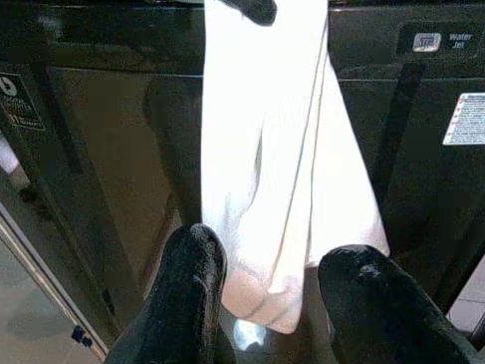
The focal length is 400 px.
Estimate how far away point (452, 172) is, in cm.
35.5
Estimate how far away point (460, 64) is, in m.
0.29
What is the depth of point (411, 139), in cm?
33.6
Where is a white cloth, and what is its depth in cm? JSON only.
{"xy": [288, 193], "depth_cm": 35.9}
